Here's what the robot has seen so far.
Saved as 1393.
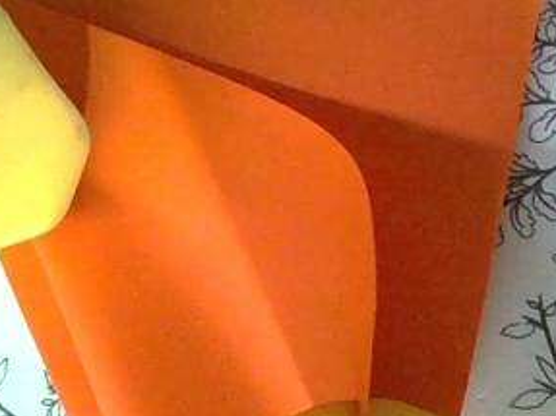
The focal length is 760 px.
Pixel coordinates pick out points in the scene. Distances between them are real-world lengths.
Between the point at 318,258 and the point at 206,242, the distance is 1.6 cm.
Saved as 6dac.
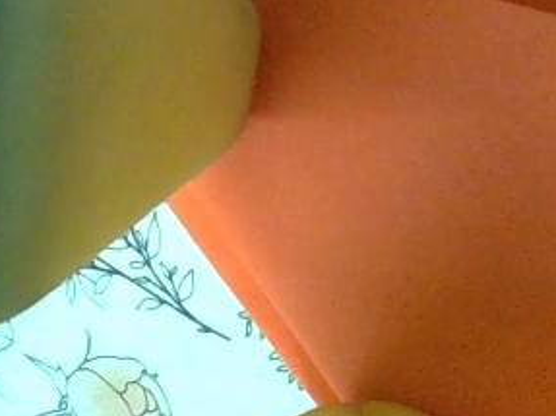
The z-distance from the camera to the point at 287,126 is 8.7 cm.
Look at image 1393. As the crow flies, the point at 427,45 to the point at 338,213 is 2.5 cm.
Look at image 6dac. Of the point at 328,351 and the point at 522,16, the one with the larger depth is the point at 328,351.
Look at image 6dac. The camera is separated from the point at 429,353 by 8.5 cm.
